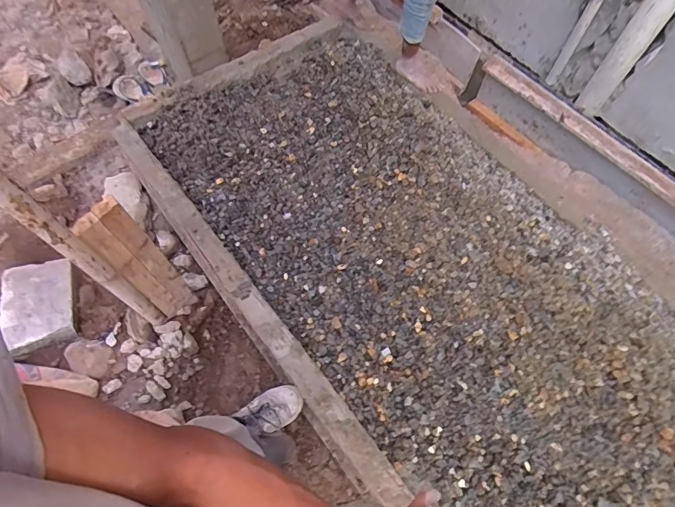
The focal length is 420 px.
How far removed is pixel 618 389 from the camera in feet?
3.83

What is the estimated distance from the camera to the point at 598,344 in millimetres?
1217

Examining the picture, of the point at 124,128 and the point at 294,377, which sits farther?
the point at 124,128

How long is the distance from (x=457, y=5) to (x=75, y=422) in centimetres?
221.7

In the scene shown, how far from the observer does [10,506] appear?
0.590 ft

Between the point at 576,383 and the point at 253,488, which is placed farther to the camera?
the point at 576,383

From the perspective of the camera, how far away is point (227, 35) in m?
1.84

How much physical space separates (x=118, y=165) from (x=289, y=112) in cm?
74.8

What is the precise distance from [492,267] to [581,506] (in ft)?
2.15

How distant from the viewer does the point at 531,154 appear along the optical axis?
5.883 feet

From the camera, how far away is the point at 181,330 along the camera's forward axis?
1325 millimetres

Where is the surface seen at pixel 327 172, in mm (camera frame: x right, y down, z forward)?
(-34, -277, 1461)

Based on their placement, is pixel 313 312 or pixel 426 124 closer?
pixel 313 312

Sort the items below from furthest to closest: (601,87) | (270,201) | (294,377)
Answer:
(601,87)
(270,201)
(294,377)

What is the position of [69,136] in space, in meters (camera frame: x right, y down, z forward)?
(-1.146, -0.500, 1.811)

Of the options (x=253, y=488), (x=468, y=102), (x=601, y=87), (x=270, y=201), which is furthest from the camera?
(x=468, y=102)

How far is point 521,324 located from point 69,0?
2475mm

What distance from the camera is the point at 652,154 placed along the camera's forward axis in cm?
171.1

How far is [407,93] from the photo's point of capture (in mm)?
1672

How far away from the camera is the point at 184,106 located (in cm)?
157.7

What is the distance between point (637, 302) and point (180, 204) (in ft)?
4.77

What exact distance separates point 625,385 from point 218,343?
47.22 inches

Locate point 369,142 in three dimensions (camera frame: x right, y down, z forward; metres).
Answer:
(0.117, -0.402, 1.541)
